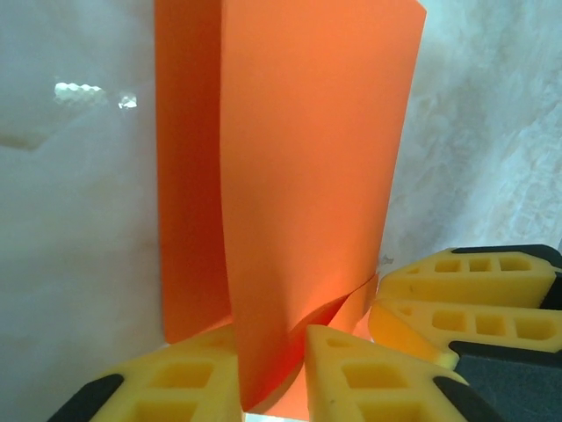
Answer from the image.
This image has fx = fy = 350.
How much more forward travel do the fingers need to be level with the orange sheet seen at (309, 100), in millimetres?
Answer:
18
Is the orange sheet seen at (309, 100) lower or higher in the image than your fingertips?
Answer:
higher
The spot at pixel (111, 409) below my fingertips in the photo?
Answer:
yes
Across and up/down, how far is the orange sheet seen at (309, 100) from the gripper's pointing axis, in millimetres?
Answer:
7 right / 60 up
